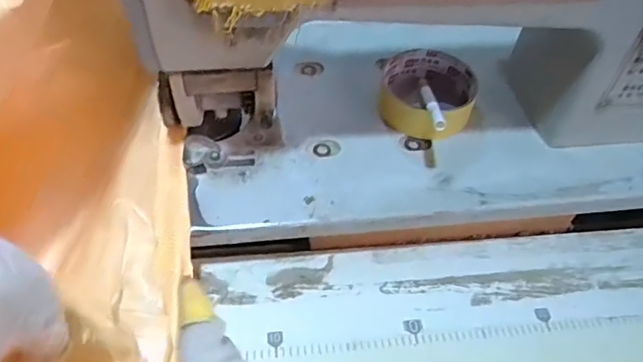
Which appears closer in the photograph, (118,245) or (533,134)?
(118,245)

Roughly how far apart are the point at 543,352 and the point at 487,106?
0.21 metres

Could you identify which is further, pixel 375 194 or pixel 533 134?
pixel 533 134

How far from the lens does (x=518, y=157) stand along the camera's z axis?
0.41 metres

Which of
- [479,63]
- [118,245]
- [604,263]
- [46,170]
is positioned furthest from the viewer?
[479,63]

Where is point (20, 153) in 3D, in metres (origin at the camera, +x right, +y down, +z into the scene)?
(-0.214, -0.020, 0.363)

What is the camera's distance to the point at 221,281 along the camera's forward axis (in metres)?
0.39

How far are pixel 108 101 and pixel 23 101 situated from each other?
2.35 inches

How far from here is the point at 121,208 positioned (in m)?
0.35

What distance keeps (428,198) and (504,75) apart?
0.16 m

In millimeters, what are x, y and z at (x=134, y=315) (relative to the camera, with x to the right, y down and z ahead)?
(-120, 86, 327)

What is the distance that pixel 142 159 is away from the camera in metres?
0.39

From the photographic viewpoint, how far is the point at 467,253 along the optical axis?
41.8cm

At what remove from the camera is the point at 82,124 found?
15.37 inches

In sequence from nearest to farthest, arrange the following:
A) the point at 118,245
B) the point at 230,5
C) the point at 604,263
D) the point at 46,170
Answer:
the point at 230,5, the point at 118,245, the point at 46,170, the point at 604,263

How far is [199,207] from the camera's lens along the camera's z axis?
366 millimetres

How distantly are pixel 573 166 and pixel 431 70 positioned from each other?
143 mm

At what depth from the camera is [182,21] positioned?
0.30 metres

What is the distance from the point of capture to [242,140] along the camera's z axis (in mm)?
407

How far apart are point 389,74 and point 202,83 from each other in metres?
0.18

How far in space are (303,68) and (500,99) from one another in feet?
0.59

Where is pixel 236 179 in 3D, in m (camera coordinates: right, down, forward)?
(-0.064, -0.001, 0.384)

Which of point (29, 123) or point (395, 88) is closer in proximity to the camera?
point (29, 123)
